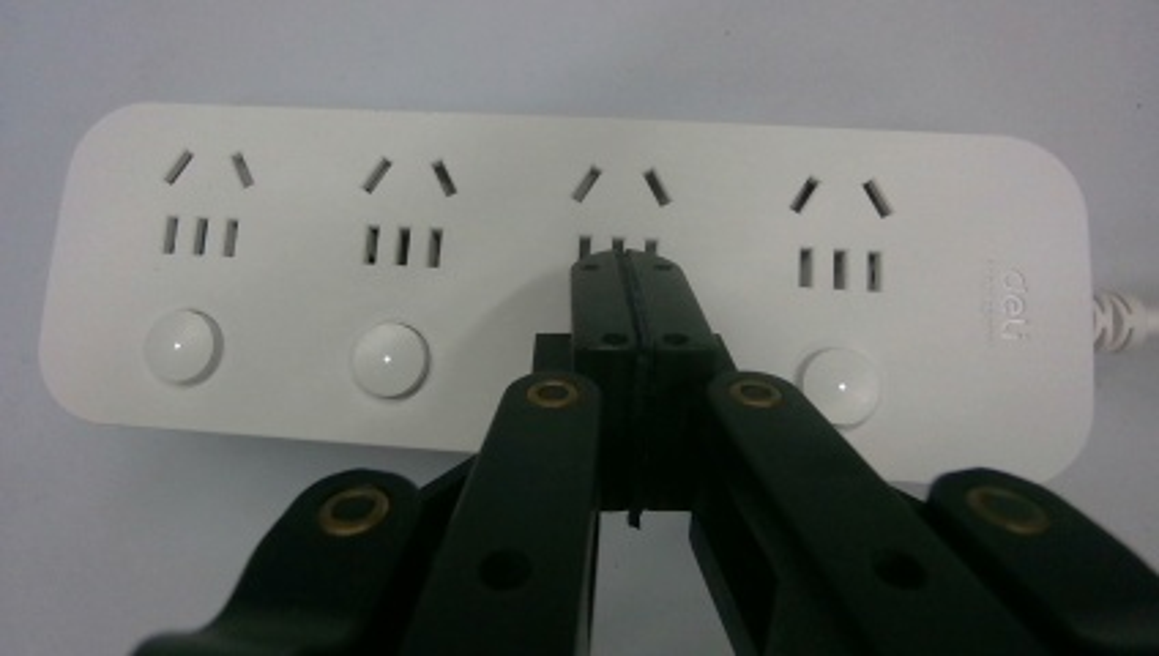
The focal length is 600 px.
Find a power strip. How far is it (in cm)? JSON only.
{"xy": [315, 255], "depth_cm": 11.7}
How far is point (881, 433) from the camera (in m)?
0.108
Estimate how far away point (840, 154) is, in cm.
11.5
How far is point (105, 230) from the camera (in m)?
0.120
